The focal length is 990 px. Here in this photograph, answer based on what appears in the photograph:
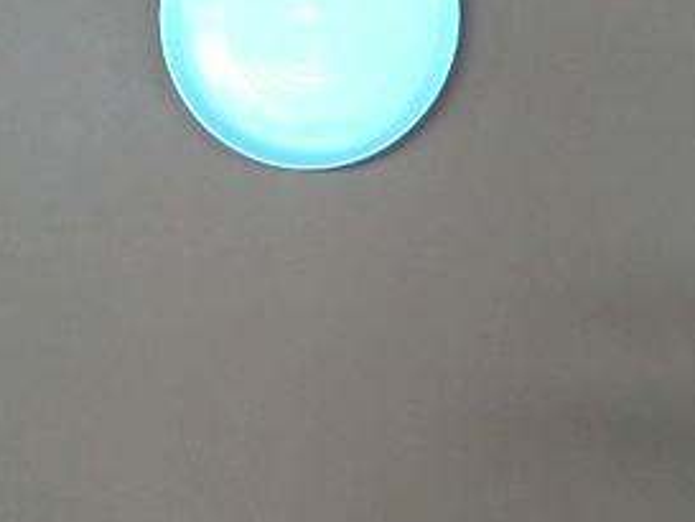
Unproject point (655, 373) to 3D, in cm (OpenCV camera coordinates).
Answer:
(19.7, 7.1, 62.9)

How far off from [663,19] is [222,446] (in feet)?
1.291

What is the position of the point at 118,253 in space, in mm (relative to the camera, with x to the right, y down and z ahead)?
(-151, -5, 651)

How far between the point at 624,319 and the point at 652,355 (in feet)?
0.096

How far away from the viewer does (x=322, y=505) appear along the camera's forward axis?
2.154 feet

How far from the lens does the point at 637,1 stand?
1.990 ft

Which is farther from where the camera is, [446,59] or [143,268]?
[143,268]

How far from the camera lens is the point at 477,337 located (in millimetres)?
637

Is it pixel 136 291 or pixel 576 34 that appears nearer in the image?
pixel 576 34

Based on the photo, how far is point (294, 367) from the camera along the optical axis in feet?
2.128

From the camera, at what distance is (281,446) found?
655 mm

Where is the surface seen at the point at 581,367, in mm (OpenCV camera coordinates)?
(150, 68, 633)

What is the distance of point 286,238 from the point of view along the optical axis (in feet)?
2.101

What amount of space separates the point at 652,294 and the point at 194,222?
11.71 inches

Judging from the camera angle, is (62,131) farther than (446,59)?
Yes

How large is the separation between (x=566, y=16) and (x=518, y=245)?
146 mm

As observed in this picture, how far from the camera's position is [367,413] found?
2.125 feet

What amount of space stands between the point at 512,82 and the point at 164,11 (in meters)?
0.224

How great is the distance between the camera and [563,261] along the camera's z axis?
62.7cm

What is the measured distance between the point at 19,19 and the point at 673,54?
41.8 cm

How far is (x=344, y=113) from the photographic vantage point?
0.623 m
